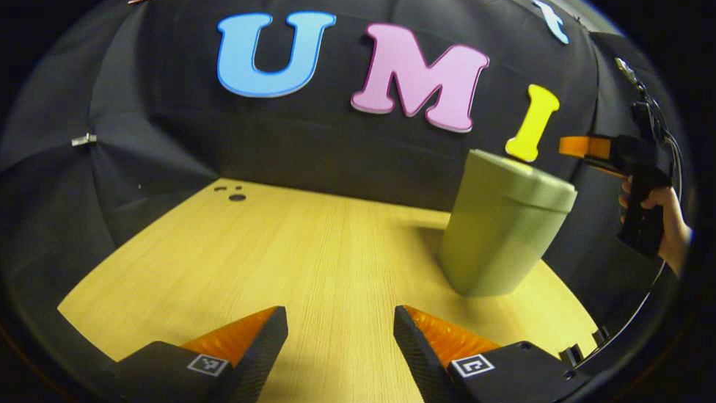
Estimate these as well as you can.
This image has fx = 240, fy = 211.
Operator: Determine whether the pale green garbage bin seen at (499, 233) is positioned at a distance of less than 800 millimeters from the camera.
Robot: Yes.
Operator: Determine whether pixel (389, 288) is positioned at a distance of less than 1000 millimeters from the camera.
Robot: Yes.
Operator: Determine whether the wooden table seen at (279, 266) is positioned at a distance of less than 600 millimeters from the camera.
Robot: Yes.
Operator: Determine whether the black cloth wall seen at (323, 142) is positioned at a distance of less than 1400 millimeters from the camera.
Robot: Yes.
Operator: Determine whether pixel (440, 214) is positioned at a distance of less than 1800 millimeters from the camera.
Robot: Yes.
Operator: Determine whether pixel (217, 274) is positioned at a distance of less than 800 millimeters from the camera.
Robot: Yes.
